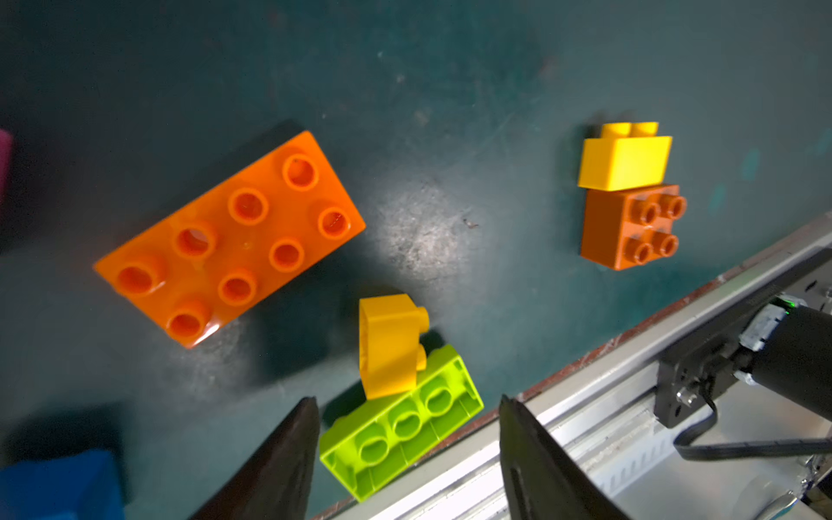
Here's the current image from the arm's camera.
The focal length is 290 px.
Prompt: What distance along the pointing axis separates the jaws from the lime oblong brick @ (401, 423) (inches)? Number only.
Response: 0.5

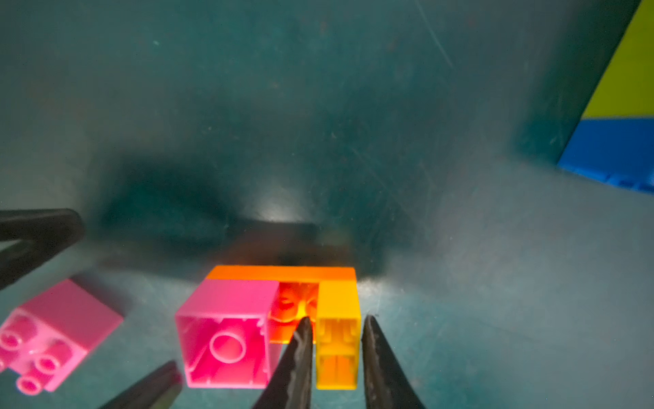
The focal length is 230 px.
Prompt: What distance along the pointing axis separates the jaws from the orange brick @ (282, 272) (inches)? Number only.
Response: 0.5

